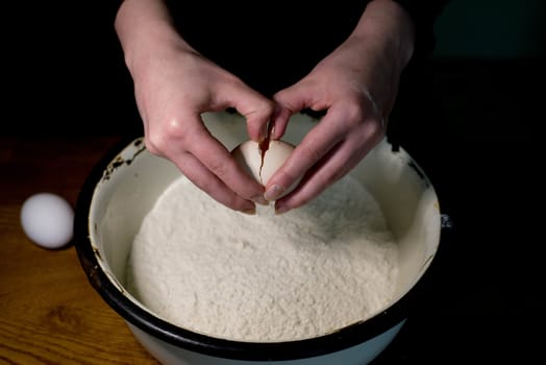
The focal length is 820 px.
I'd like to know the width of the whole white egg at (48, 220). 46 mm
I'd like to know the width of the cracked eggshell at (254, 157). 43 mm
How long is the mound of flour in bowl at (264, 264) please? 222 mm
